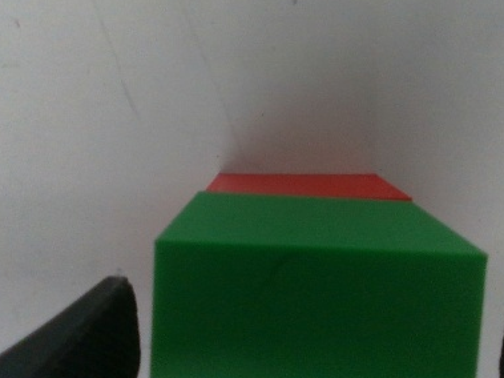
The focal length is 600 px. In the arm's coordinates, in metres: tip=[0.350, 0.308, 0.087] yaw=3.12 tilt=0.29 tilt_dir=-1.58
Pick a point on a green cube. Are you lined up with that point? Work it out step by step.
Green cube: at (317, 309)
Spot straight below the gripper: (319, 328)
Gap right in the picture ≈ -0.001 m
Gap up in the picture ≈ 0.010 m
Picture right, in the arm's axes = (cos(yaw), sin(yaw)) = (cos(3.12), sin(3.12)) = (-1.000, 0.022)
Picture up, in the arm's axes = (-sin(yaw), cos(yaw)) = (-0.022, -1.000)
Move = gap right × picture right + gap up × picture up = -0.001 × (-1.000, 0.022) + 0.010 × (-0.022, -1.000) = (0.001, -0.010) m
Goal = tip + move = (0.350, 0.308) + (0.001, -0.010) = (0.351, 0.298) m
Distance to move = √(0.001² + (-0.010)²) = 0.010 m
Lined up (within 0.02 m)? 0.010 < 0.02, so yes
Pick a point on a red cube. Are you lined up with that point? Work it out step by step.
Red cube: at (310, 185)
Spot straight below the gripper: (319, 328)
Gap right in the picture ≈ 0.000 m
Gap up in the picture ≈ 0.024 m
Picture right, in the arm's axes = (cos(yaw), sin(yaw)) = (cos(3.12), sin(3.12)) = (-1.000, 0.022)
Picture up, in the arm's axes = (-sin(yaw), cos(yaw)) = (-0.022, -1.000)
Move = gap right × picture right + gap up × picture up = 0.000 × (-1.000, 0.022) + 0.024 × (-0.022, -1.000) = (-0.001, -0.024) m
Goal = tip + move = (0.350, 0.308) + (-0.001, -0.024) = (0.349, 0.284) m
Distance to move = √((-0.001)² + (-0.024)²) = 0.024 m
Lined up (within 0.02 m)? 0.024 ≥ 0.02, so no
